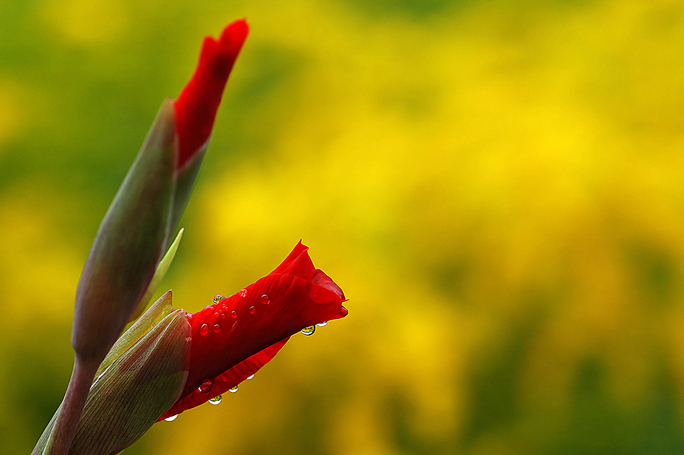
**Question:** Check whether the red petal tip at (206, 90) lies at a greater depth than the red flower at (255, 326). Answer in JSON.
**Answer:** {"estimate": false}

**Question:** Under 40 cm from the camera, the narrow green leaf at (158, 276)? Answer in JSON.
**Answer:** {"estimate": true}

**Question:** From where the camera stands, is the green bud sheath at (126, 243) or the surface at (233, 347) closer? Answer in JSON.
**Answer:** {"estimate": "green bud sheath at (126, 243)"}

